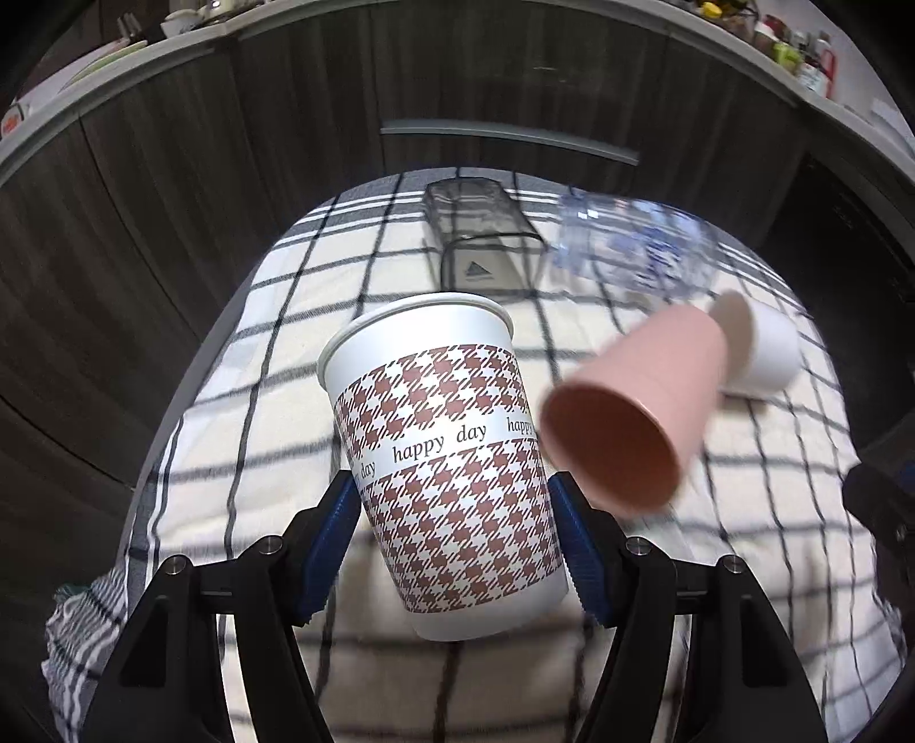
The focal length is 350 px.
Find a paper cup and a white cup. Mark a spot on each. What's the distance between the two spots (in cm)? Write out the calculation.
Paper cup: at (421, 380), depth ≈ 9.0 cm
White cup: at (751, 375), depth ≈ 15.2 cm
Gap in the image plane ≈ 18.4 cm
Depth gap = 15.2 − 9.0 = 6.2 cm
Straight-line distance = √(gap in the image plane² + depth gap²) = √(18.4² + 6.2²) = 19.4 cm
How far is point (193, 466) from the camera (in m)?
0.161
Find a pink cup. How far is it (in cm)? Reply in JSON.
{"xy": [624, 424], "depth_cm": 15.2}
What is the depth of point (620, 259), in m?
0.199
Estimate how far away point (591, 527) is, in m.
0.082
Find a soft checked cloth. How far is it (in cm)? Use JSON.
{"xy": [255, 452], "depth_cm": 16.8}
